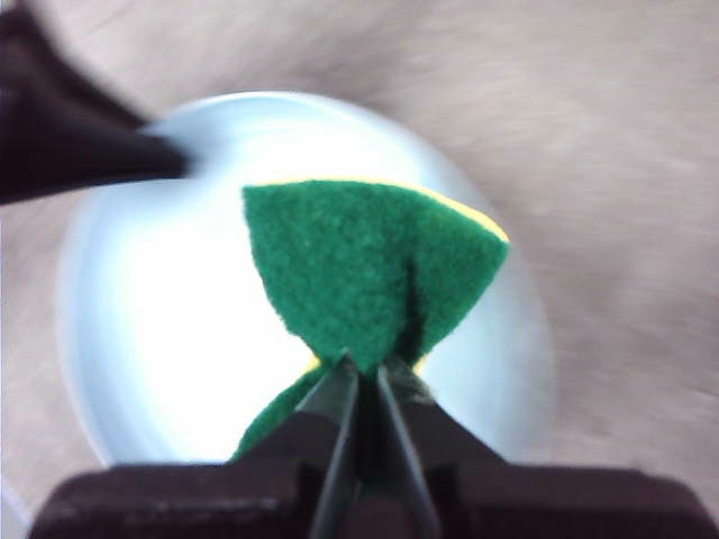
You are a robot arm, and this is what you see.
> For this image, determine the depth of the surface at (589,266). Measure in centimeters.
27.9 cm.
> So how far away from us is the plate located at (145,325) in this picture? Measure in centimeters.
31.2 cm.
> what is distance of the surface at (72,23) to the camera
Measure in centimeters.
41.8 cm.
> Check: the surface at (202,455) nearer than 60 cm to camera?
Yes.
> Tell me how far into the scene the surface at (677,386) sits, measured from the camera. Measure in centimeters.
25.5 cm.
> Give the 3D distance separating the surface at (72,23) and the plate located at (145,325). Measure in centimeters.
28.1 cm.
